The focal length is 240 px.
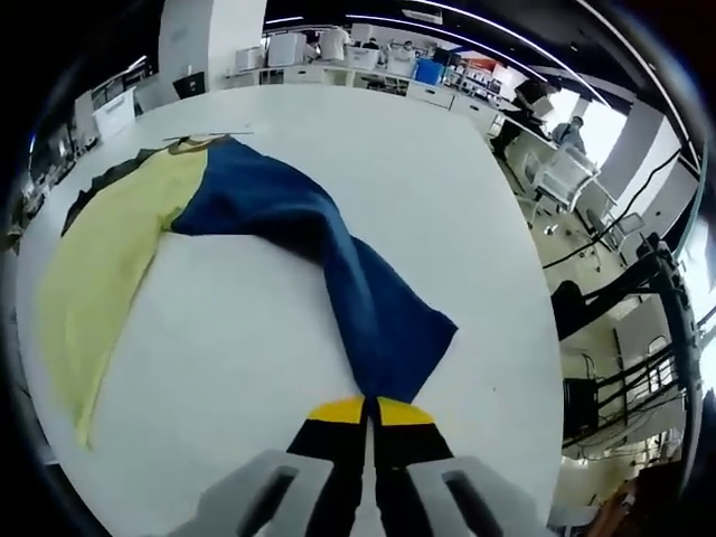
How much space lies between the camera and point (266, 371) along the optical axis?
127 mm

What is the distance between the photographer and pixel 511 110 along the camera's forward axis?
147.9 cm

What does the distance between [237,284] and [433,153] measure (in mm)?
360

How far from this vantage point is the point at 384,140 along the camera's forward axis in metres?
0.338

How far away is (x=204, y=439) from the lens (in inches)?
3.68

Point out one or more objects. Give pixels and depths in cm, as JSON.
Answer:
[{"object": "blue sleeve", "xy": [379, 323], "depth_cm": 14.8}]

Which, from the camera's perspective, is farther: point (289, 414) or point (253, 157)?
point (253, 157)

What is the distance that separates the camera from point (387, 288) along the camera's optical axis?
165 mm

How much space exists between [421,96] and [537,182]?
1213 millimetres

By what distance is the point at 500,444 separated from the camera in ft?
0.390

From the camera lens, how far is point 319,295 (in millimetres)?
161

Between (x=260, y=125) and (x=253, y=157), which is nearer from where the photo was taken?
(x=253, y=157)

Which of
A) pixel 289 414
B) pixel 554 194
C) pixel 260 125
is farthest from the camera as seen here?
pixel 554 194

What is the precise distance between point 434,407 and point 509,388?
0.066 meters

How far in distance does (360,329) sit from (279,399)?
0.217 ft

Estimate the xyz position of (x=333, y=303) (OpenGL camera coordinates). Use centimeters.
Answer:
(-2.2, -1.0, -15.4)

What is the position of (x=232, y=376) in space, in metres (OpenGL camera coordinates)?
(-0.082, -0.053, -0.120)

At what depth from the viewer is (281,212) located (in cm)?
17.7
